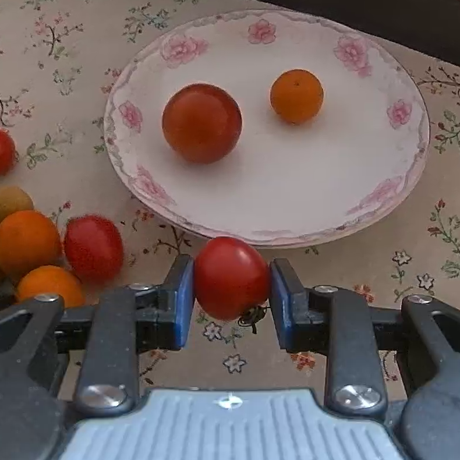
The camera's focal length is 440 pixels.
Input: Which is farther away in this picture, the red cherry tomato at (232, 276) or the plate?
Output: The plate, I'd say.
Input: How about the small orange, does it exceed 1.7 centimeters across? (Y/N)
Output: Y.
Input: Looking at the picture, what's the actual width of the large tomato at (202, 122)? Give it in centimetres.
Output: About 4.2 centimeters.
